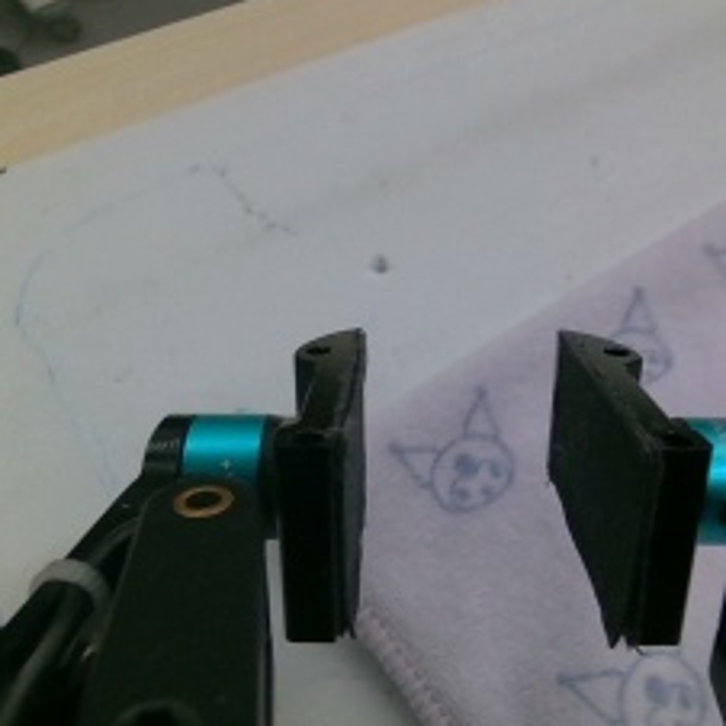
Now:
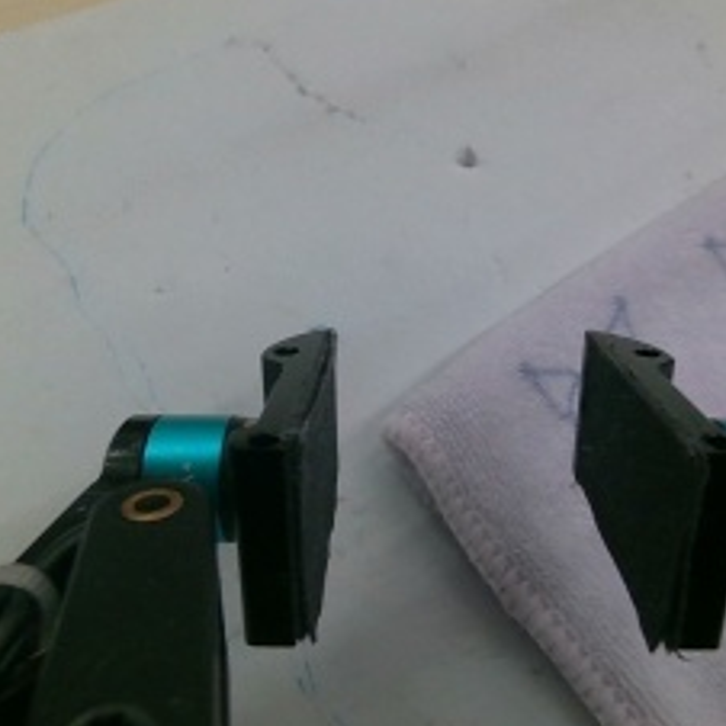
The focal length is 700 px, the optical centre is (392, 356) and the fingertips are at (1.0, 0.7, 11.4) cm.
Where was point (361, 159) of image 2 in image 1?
[291, 267]
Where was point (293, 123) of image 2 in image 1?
[238, 238]
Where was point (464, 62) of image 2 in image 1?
[386, 181]
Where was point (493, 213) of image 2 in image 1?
[396, 312]
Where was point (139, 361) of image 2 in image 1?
[98, 437]
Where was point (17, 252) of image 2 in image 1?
[10, 349]
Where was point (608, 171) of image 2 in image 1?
[500, 274]
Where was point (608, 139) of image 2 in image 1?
[504, 245]
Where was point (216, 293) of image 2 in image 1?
[164, 381]
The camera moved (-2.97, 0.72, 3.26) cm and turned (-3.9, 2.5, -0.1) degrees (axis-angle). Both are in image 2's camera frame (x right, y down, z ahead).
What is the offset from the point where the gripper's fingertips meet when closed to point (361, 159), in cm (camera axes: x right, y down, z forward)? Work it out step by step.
In image 1: (291, 267)
Lens distortion: small
Corrected for the turn = (291, 267) rotated by (3.9, -2.5, 0.1) degrees = (258, 217)
Parallax in x = 258 - 361 = -103 px
Pixels from centre = 258 - 392 = -134 px
Depth = (focal length * move right - pixels from centre * move ahead) / parallax = (700 * (-2.97) - (-134) * 3.26) / (-103) = (-2079 - (-436.84)) / (-103) = -1642.16 / (-103) = 15.9 cm
Right of the camera = (x - centre x) * depth / focal length = (361 - 392) * 15.9 / 700 = -0.7 cm
Down from the camera = (y - centre y) * depth / focal length = (159 - 356) * 15.9 / 700 = -4.5 cm
Offset = (right, down, depth) - fingertips = (-0.7, -4.5, 15.9) - (1.0, 0.7, 11.4) = (-1.7, -5.2, 4.5) cm
If I closed now, would that point be between the fingertips? no
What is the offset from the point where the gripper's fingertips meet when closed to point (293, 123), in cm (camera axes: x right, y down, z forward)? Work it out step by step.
In image 1: (238, 238)
Lens distortion: small
Corrected for the turn = (238, 238) rotated by (3.9, -2.5, 0.1) degrees = (203, 186)
Parallax in x = 203 - 293 = -90 px
Pixels from centre = 203 - 392 = -189 px
Depth = (focal length * move right - pixels from centre * move ahead) / parallax = (700 * (-2.97) - (-189) * 3.26) / (-90) = (-2079 - (-616.14)) / (-90) = -1462.86 / (-90) = 16.3 cm
Right of the camera = (x - centre x) * depth / focal length = (293 - 392) * 16.3 / 700 = -2.3 cm
Down from the camera = (y - centre y) * depth / focal length = (123 - 356) * 16.3 / 700 = -5.4 cm
Offset = (right, down, depth) - fingertips = (-2.3, -5.4, 16.3) - (1.0, 0.7, 11.4) = (-3.3, -6.1, 4.9) cm
If I closed now, would that point be between the fingertips? no
